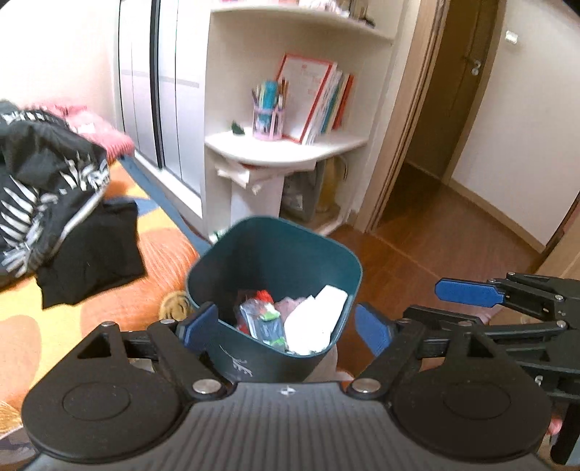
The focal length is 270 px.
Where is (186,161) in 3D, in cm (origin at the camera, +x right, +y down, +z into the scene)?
(-41.3, -33.1, 102.4)

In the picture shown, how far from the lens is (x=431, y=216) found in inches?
57.04

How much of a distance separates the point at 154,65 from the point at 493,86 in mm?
2045

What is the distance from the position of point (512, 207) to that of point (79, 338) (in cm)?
242.7

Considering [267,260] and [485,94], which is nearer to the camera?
[267,260]

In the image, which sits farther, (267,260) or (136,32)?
(136,32)

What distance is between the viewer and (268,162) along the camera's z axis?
2.329 ft

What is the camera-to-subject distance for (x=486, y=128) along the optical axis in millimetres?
1431

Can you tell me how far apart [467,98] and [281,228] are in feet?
6.15

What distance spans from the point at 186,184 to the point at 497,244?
1.84m

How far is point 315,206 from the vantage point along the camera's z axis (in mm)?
1049

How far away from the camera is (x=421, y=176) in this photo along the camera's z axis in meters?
1.84

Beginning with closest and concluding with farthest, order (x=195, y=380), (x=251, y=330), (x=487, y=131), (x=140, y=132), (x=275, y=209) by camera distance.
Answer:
(x=195, y=380) → (x=251, y=330) → (x=275, y=209) → (x=140, y=132) → (x=487, y=131)

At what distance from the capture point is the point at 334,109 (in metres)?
0.88

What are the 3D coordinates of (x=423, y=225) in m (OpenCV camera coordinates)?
(0.743, -0.094, 1.362)

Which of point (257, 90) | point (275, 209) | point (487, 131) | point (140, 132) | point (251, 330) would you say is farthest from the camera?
point (487, 131)

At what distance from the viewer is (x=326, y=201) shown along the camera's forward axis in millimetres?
1124

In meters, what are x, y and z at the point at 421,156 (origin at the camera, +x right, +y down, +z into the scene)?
(1.044, -0.671, 1.871)

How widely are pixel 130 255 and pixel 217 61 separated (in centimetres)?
57.0

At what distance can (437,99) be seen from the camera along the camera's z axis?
1.56 metres

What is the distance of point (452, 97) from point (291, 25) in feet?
4.76

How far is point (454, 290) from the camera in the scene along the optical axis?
0.18 m

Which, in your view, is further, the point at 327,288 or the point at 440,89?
the point at 440,89
